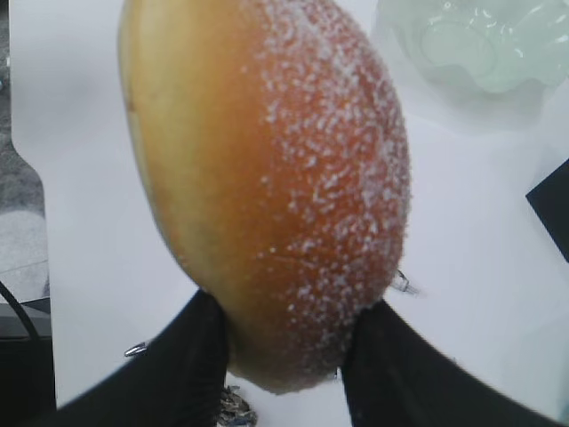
Check whether the distance from the camera to point <86, 110> is below 20 cm. (yes/no)

No.

depth from camera for point <257, 213>

8.1 cm.

Distance, point <257, 213> to point <2, 256>?

131.0 cm.

how about point <2, 256>, is it farther than 50 cm from the camera
(yes/no)

Yes.

What's farther from the viewpoint: point <348, 137> or point <54, 185>?

Point <54, 185>.

distance camera point <89, 207>

38.2 cm.

Depth estimate for point <489, 294>, please.

37.4 cm.

